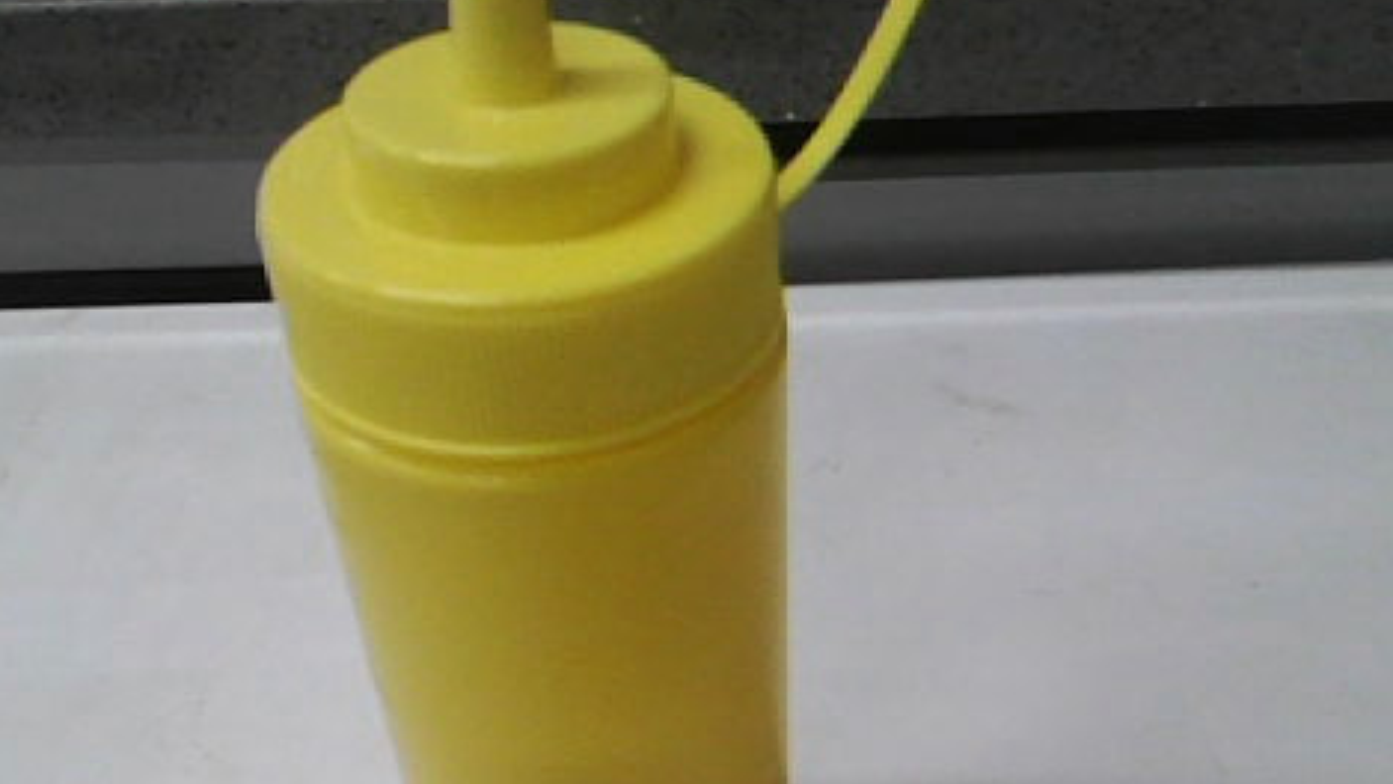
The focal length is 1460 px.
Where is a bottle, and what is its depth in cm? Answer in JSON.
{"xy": [521, 233], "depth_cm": 16.7}
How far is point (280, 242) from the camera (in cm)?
17.2
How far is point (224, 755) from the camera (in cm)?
33.5
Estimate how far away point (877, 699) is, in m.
0.338
